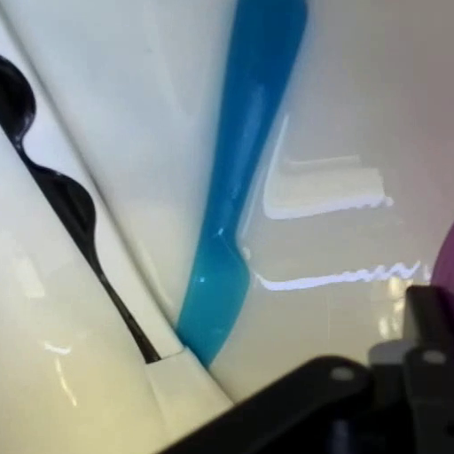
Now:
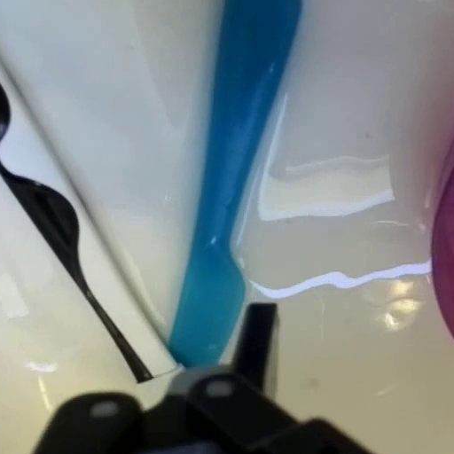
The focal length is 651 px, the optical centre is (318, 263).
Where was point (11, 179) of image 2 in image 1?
[34, 169]
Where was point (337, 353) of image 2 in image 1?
[334, 342]
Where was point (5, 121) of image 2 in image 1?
[31, 115]
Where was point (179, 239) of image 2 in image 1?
[189, 230]
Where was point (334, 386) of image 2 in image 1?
hidden
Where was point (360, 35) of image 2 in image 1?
[363, 44]
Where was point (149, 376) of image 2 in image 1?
[158, 357]
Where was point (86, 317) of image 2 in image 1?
[100, 301]
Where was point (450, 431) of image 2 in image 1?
hidden
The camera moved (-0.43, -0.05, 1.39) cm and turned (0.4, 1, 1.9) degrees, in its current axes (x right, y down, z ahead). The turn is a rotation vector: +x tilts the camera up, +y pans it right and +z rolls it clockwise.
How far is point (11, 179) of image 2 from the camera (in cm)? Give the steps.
Same point in image 1: (34, 169)
Lens distortion: small
With the camera's turn undone = (34, 169) rotated by (-0.4, -1, -1.9) degrees = (18, 183)
Parallax in x = 18 - 11 = 7 px, too small to triangulate
Depth ~ 21.0 cm
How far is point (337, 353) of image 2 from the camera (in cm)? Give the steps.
Same point in image 1: (334, 342)
Lens distortion: small
With the camera's turn undone = (334, 342) rotated by (-0.4, -1, -1.9) degrees = (325, 346)
Parallax in x = 325 - 337 = -12 px
Pixels from centre = 325 - 318 = 7 px
Depth = (focal length * move right - pixels from centre * move ahead) / parallax = (651 * (-0.43) - 7 * 1.39) / (-12) = (-279.93 - 9.73) / (-12) = -289.66 / (-12) = 24.1 cm
